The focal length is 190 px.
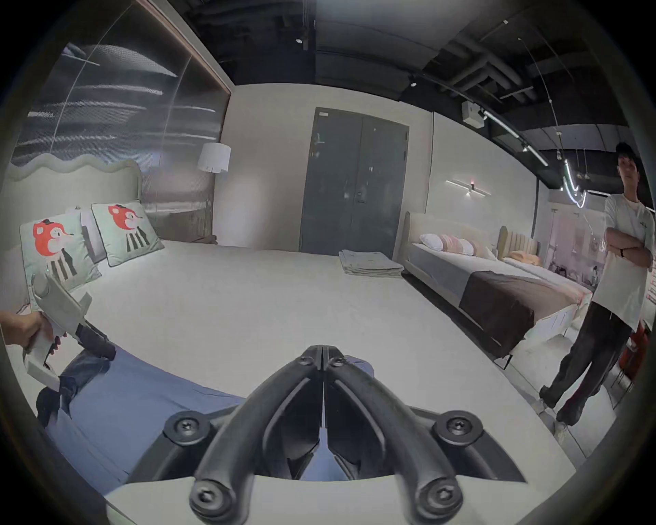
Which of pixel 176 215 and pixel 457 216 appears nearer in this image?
pixel 176 215

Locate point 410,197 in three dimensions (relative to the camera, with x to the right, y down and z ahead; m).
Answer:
(1.267, -1.017, 2.689)

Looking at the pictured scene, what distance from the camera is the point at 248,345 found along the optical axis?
0.368m

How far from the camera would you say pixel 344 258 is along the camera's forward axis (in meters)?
1.044

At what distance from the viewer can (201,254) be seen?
3.000 feet

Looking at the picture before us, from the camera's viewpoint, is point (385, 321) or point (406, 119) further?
point (406, 119)

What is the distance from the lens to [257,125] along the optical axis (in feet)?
7.331

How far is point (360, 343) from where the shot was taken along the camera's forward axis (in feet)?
1.403

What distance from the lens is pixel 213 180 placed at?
2.366m

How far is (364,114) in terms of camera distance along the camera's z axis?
2294mm

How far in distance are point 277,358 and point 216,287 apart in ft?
1.279

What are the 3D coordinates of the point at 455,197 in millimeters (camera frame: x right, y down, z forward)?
(2142, -1113, 2695)

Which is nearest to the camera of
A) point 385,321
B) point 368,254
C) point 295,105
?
point 385,321

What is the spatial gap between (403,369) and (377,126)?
3.078 m

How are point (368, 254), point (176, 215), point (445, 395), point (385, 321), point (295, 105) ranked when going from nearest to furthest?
point (445, 395), point (385, 321), point (368, 254), point (176, 215), point (295, 105)

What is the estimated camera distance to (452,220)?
2.792 meters

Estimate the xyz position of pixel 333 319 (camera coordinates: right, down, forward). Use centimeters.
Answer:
(1.4, 15.3, 51.8)

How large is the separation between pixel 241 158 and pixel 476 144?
404.9 cm

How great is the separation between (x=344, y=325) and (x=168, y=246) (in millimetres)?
1214

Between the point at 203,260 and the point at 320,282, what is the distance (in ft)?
1.963

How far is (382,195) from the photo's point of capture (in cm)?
266.4

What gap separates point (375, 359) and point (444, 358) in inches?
7.14

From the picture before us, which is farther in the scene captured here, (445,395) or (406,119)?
(406,119)
